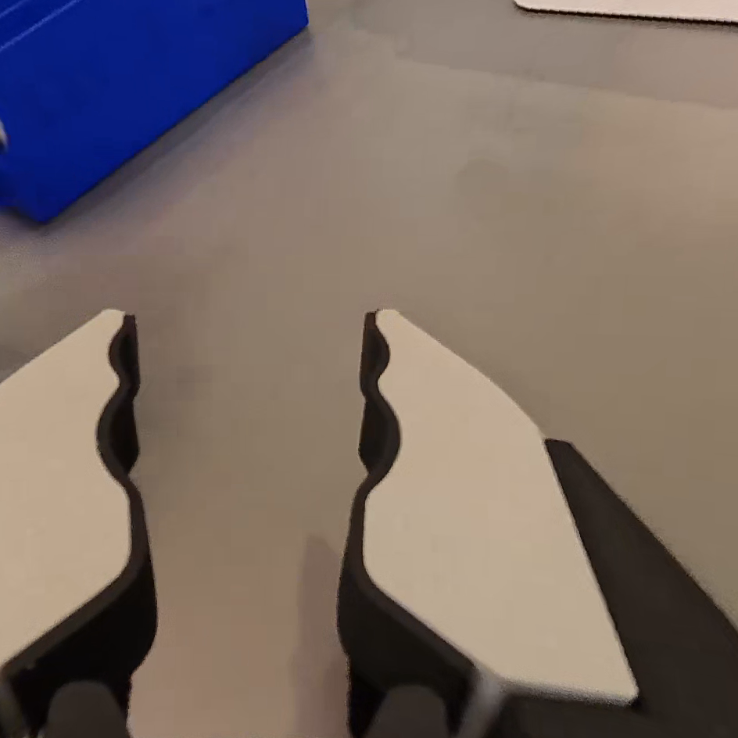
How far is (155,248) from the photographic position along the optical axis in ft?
1.119

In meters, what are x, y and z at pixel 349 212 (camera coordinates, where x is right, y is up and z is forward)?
(-0.013, 0.080, 0.322)

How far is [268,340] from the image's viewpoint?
0.896ft

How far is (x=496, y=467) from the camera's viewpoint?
0.301 ft

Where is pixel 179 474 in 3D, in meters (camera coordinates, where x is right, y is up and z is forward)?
(-0.075, -0.041, 0.235)

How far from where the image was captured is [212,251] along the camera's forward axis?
0.326 meters

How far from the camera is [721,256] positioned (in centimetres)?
25.4

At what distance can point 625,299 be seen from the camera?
9.81 inches

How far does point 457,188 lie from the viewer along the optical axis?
0.315 meters

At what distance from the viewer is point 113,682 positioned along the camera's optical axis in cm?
7.0

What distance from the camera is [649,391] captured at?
222 mm

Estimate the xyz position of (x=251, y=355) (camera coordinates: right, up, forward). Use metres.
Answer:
(-0.054, 0.006, 0.270)

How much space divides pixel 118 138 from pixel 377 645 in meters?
0.413
